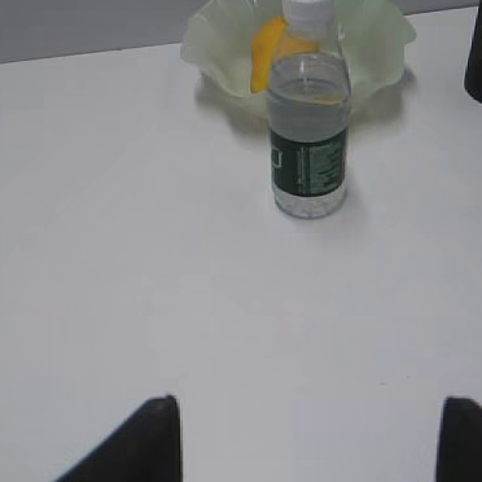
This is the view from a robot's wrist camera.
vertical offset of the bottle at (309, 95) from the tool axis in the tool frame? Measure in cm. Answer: up: 3.1 centimetres
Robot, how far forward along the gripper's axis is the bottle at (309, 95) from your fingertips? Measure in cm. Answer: approximately 33.7 centimetres
